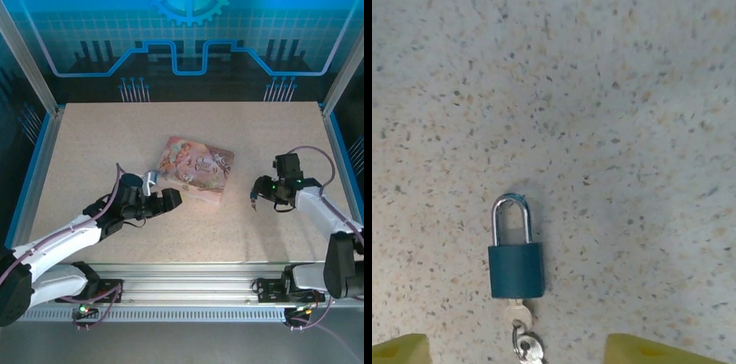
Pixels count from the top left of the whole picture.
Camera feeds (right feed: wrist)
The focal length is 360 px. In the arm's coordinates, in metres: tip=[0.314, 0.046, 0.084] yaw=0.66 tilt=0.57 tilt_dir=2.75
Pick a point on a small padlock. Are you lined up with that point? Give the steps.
Small padlock: pixel (516, 267)
Spot straight below the gripper: (566, 298)
Offset right in the image ≈ -0.020 m
Offset up in the image ≈ 0.014 m
Image right, in the arm's axes = (cos(yaw), sin(yaw)) = (cos(0.66), sin(0.66)) = (0.790, 0.613)
Image up, in the arm's axes = (-sin(yaw), cos(yaw)) = (-0.613, 0.790)
Move = offset right * image right + offset up * image up = -0.020 * (0.790, 0.613) + 0.014 * (-0.613, 0.790) = (-0.024, -0.001) m
Target = tip + move = (0.314, 0.046) + (-0.024, -0.001) = (0.290, 0.045) m
Length of the move = sqrt((-0.024)^2 + (-0.001)^2) = 0.024 m
Lined up (within 0.02 m)? 0.024 >= 0.02, so no
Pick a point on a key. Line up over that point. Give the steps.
Key: pixel (520, 315)
Spot straight below the gripper: (566, 298)
Offset right in the image ≈ -0.022 m
Offset up in the image ≈ -0.009 m
Image right, in the arm's axes = (cos(yaw), sin(yaw)) = (cos(0.66), sin(0.66)) = (0.790, 0.613)
Image up, in the arm's axes = (-sin(yaw), cos(yaw)) = (-0.613, 0.790)
Move = offset right * image right + offset up * image up = -0.022 * (0.790, 0.613) + (-0.009) * (-0.613, 0.790) = (-0.012, -0.021) m
Target = tip + move = (0.314, 0.046) + (-0.012, -0.021) = (0.302, 0.025) m
Length of the move = sqrt((-0.012)^2 + (-0.021)^2) = 0.024 m
Lined up to begin with (within 0.02 m)? 0.024 >= 0.02, so no
